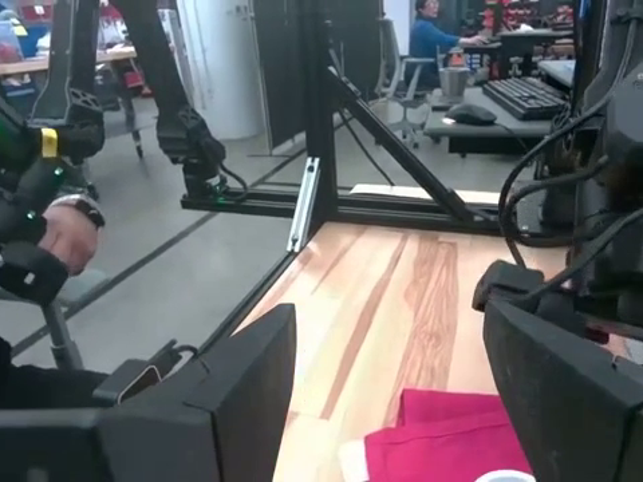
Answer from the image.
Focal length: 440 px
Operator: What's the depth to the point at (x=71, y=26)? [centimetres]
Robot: 50.1
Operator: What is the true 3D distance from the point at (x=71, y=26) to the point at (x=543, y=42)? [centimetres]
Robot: 364.6
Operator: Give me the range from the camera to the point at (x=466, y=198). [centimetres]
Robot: 73.6
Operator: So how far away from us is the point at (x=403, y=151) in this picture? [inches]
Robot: 24.7
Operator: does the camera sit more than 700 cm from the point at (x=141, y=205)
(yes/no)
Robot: no
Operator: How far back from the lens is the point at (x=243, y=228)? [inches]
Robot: 106.3
